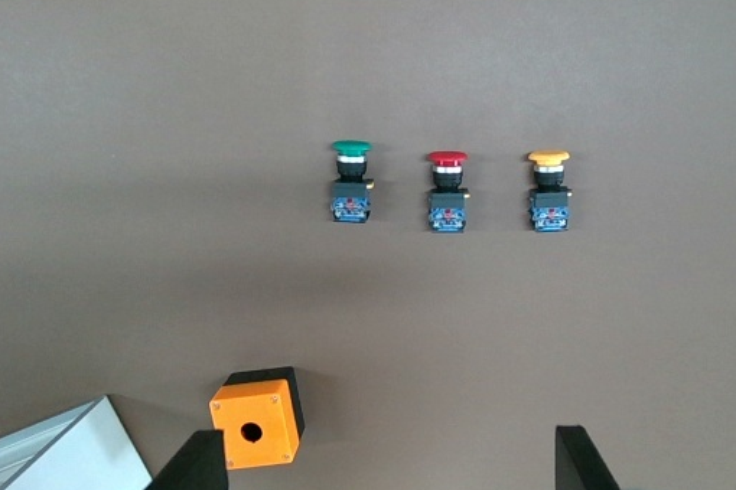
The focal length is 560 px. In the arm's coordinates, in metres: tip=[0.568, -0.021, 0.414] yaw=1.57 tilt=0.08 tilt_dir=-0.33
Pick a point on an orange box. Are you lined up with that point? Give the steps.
Orange box: at (256, 408)
Where the gripper would land: (423, 215)
Gap right in the picture ≈ -0.168 m
Gap up in the picture ≈ -0.186 m
Picture right, in the arm's axes = (cos(yaw), sin(yaw)) = (cos(1.57), sin(1.57)) = (0.001, 1.000)
Picture up, in the arm's axes = (-sin(yaw), cos(yaw)) = (-1.000, 0.001)
Move = gap right × picture right + gap up × picture up = -0.168 × (0.001, 1.000) + (-0.186) × (-1.000, 0.001) = (0.186, -0.168) m
New position = tip + move = (0.568, -0.021) + (0.186, -0.168) = (0.754, -0.189) m
Length of the move = √(0.186² + (-0.168)²) = 0.251 m
Lined up (within 0.02 m)? 0.251 ≥ 0.02, so no
